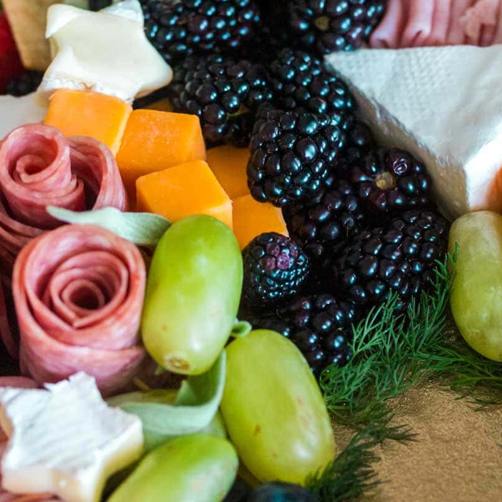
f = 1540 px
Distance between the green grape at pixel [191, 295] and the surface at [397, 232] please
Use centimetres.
6.0 cm
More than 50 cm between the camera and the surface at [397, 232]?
no
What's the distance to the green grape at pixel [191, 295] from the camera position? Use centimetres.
32.0 cm
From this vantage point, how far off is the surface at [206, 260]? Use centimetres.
32.4 cm
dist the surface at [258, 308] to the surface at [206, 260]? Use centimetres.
3.8 cm
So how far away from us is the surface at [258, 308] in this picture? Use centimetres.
35.9 cm
